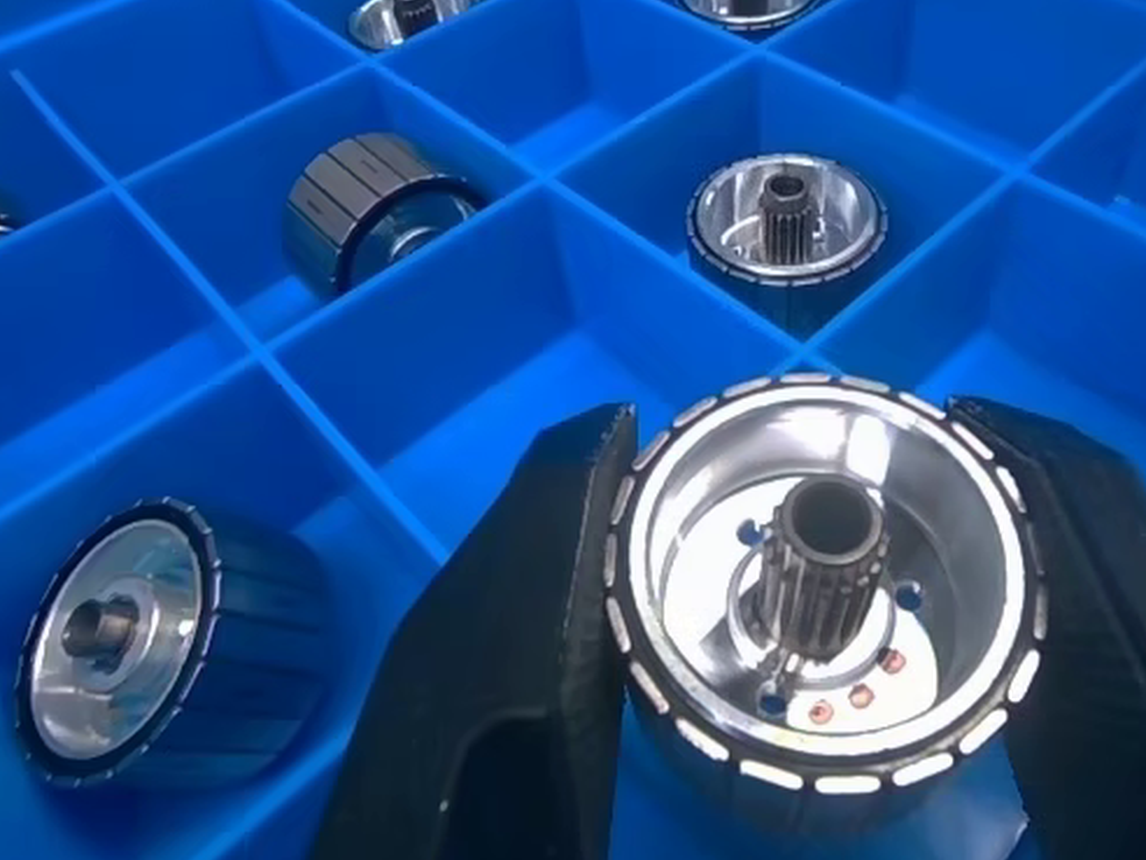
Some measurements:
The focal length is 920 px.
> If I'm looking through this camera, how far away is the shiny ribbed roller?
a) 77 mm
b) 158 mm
a)
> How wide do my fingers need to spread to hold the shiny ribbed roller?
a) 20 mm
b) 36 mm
b)
